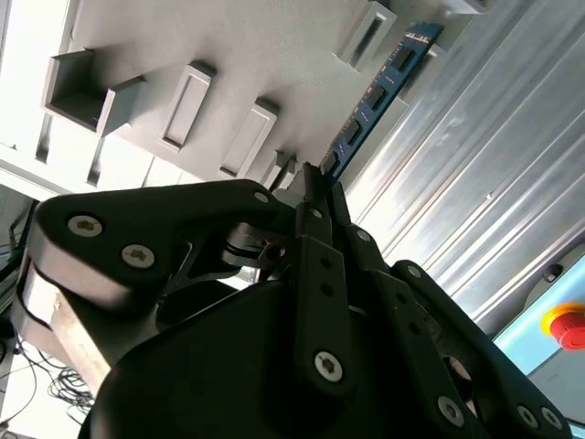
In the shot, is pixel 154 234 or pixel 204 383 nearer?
pixel 204 383

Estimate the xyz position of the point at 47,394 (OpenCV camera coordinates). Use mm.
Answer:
(-1107, 806, 1623)

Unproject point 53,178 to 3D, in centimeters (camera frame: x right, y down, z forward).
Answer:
(-19.1, -3.0, 28.8)

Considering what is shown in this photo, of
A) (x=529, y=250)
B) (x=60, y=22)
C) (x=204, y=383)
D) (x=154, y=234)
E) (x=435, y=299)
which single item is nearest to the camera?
(x=204, y=383)

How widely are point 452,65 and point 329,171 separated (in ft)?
0.454

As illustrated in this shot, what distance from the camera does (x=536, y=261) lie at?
31.2 cm

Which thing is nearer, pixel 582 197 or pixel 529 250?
pixel 582 197

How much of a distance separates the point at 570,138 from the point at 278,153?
0.694ft

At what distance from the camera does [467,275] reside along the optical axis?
322mm

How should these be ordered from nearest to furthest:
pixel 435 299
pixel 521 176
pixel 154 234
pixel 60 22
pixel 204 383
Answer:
pixel 204 383 < pixel 154 234 < pixel 435 299 < pixel 60 22 < pixel 521 176

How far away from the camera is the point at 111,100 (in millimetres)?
209

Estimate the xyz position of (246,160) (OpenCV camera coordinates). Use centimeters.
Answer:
(-3.2, -4.0, 25.7)

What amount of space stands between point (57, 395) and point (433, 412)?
6.558 feet

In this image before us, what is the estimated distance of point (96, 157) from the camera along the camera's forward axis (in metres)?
0.278

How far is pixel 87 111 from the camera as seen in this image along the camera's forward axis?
0.229 metres

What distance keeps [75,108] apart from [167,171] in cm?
7.6

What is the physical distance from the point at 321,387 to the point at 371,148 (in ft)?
0.720

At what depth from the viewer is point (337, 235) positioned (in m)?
0.132

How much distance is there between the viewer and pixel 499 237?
0.987 feet

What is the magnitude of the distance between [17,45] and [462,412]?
0.312m

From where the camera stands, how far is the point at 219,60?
0.232m

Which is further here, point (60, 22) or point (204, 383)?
point (60, 22)

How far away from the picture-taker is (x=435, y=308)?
110 mm
